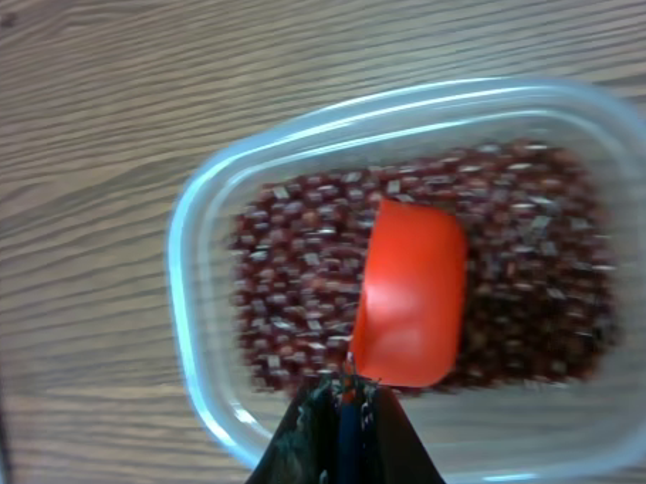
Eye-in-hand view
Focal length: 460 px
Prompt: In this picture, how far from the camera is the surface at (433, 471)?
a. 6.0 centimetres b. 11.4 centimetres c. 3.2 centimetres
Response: a

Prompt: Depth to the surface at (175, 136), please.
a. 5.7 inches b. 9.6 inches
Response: b

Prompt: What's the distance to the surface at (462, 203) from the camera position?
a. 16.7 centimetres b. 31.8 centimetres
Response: a

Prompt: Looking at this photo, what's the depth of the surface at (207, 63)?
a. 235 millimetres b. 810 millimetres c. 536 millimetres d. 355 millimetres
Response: a

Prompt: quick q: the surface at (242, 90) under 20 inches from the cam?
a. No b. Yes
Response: b

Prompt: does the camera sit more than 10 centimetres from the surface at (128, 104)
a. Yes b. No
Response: a

